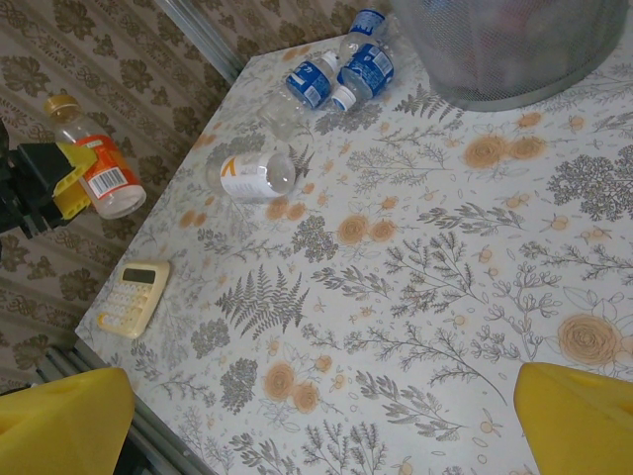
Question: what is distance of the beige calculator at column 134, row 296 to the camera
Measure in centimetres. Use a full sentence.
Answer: Measured from the camera, the beige calculator at column 134, row 296 is 62.3 centimetres away.

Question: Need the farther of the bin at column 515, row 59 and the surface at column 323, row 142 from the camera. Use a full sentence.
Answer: As for the bin at column 515, row 59 and the surface at column 323, row 142, the farther away is the surface at column 323, row 142.

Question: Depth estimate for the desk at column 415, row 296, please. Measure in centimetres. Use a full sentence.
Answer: The distance from the camera to the desk at column 415, row 296 is 38.5 centimetres.

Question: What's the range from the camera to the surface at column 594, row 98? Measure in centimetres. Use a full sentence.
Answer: Seen from the camera, the surface at column 594, row 98 lies at a depth of 38.6 centimetres.

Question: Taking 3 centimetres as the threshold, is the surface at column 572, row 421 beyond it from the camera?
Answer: yes

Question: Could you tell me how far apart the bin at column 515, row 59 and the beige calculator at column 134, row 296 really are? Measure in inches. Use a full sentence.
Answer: The beige calculator at column 134, row 296 lies at a distance from the bin at column 515, row 59 of about 24.2 inches.

